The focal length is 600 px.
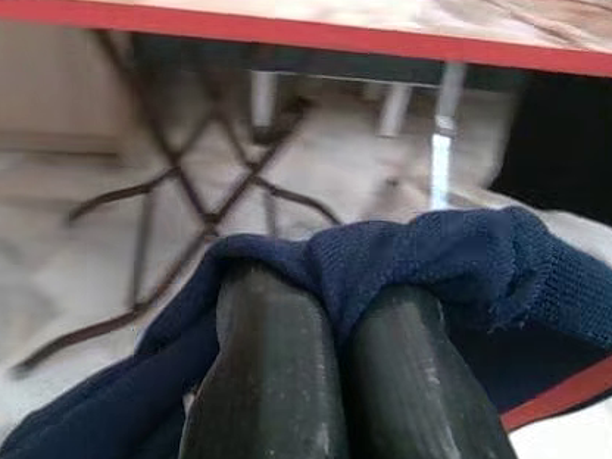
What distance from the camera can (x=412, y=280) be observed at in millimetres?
82

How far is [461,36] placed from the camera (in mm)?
433

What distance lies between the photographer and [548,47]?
0.44m

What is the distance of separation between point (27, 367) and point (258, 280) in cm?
94.0

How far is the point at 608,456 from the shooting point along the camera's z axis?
1.01 metres

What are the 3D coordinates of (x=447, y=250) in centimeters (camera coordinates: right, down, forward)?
(2.0, 0.3, 8.3)

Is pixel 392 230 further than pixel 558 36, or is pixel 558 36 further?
pixel 558 36

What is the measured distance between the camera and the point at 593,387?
0.11m

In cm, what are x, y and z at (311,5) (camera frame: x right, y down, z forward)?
(0.3, -16.8, 44.6)

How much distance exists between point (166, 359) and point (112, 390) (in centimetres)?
1.1

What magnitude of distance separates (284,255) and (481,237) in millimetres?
28

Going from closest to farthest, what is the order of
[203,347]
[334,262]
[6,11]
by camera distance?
[334,262]
[203,347]
[6,11]

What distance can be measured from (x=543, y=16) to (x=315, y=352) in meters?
0.50

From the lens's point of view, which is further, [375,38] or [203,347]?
[375,38]

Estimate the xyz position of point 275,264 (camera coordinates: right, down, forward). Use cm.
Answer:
(-0.4, 0.5, 8.1)

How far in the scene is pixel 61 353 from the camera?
36.18 inches

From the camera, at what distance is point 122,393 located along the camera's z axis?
0.353 feet

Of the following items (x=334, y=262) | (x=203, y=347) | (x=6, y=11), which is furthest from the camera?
(x=6, y=11)

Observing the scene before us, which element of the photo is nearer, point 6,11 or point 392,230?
point 392,230

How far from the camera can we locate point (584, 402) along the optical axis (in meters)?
0.12

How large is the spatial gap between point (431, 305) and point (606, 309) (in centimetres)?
3.1

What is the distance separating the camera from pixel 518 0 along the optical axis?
516 millimetres

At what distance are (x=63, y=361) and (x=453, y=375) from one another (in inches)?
37.64
